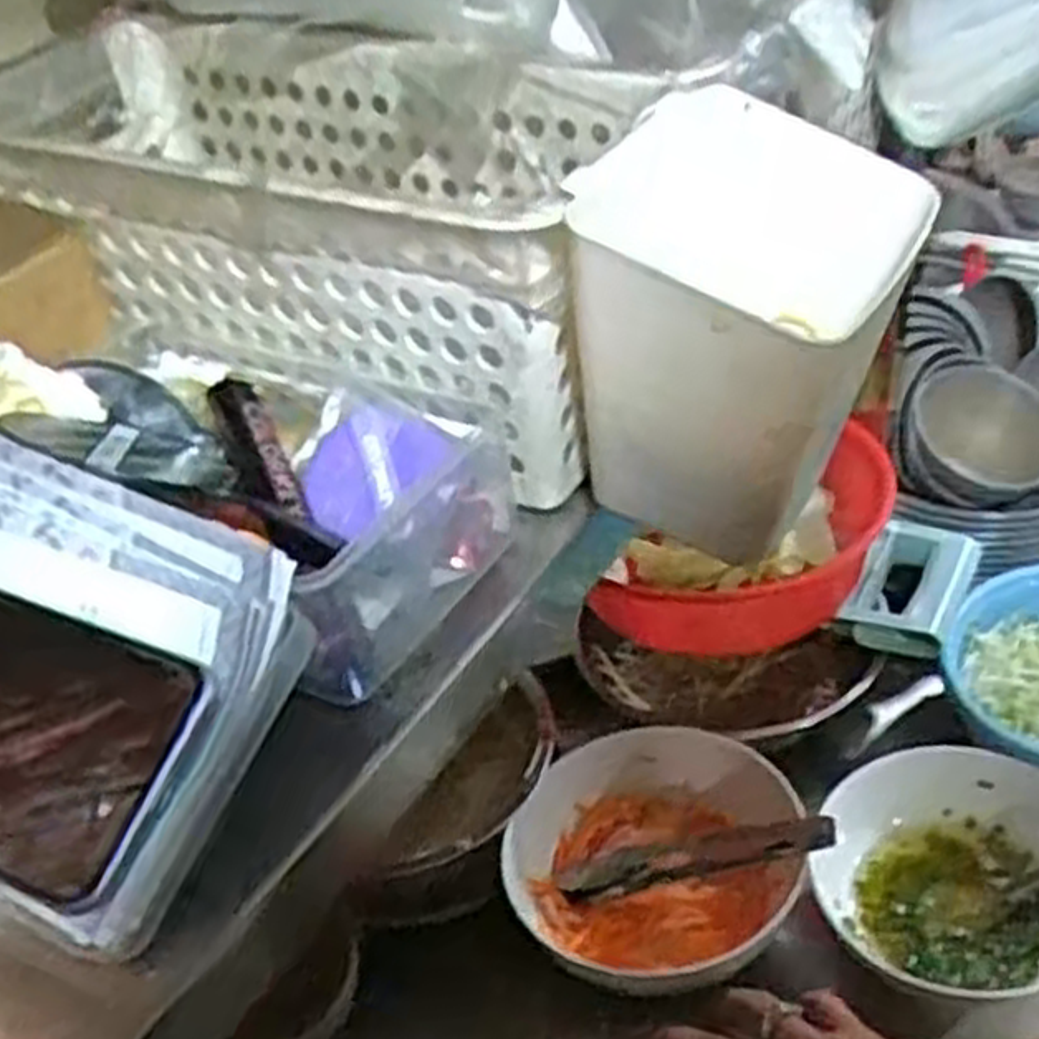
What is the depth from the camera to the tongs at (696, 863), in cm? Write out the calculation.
Edge pixels: (556, 881), (835, 834)
Physical size parallel to the image plane ≈ 16.8 cm
Size in the image = √((835 − 556)² + (881 − 834)²) = 283 px
Focal length ≈ 1230 px
Depth = focal length × physical size / size in the image = 1230 × 16.8 / 283 = 73.0 cm
